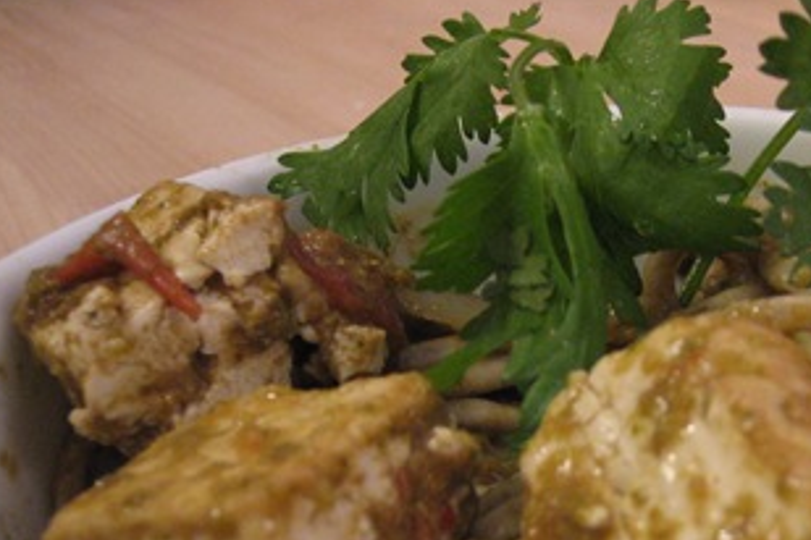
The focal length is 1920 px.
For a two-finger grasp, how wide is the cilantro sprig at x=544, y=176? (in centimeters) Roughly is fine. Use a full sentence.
The cilantro sprig at x=544, y=176 measures 5 cm across.
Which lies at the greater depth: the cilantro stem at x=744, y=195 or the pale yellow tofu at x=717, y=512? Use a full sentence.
When the cilantro stem at x=744, y=195 and the pale yellow tofu at x=717, y=512 are compared by camera distance, the farther is the cilantro stem.
